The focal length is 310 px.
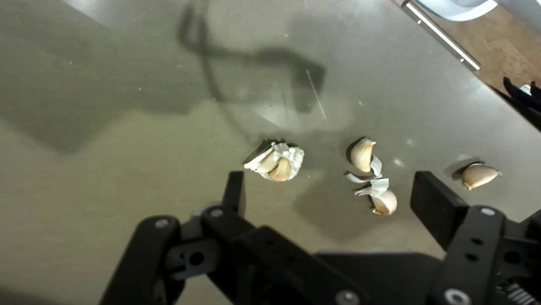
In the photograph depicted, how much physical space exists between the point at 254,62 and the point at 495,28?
1.33 meters

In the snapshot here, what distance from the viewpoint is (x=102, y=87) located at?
234 millimetres

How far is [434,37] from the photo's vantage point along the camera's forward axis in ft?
0.74

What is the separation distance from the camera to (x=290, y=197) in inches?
11.93

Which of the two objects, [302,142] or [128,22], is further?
[302,142]

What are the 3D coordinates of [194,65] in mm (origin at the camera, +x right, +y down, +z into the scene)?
(-57, -64, 229)

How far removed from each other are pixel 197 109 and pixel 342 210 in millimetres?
175

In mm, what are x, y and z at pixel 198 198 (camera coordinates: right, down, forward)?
(-70, 43, 298)

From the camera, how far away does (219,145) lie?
267 millimetres

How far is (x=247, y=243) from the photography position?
0.296 feet

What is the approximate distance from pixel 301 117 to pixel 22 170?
0.25 meters

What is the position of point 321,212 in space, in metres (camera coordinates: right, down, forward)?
(0.050, 0.060, 0.316)

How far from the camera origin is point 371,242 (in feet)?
1.13

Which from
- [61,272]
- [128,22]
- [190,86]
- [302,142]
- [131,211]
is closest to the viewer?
[128,22]

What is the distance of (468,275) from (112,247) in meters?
0.34

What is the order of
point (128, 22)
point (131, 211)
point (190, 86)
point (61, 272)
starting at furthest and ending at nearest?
point (61, 272), point (131, 211), point (190, 86), point (128, 22)

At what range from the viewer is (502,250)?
95 mm

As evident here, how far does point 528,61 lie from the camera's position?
4.105 ft

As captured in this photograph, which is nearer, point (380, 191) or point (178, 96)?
point (178, 96)

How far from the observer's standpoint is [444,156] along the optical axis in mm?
285

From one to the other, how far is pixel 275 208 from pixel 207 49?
0.538ft

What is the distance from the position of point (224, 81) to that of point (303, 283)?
18.9 centimetres

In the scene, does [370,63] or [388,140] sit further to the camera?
[388,140]
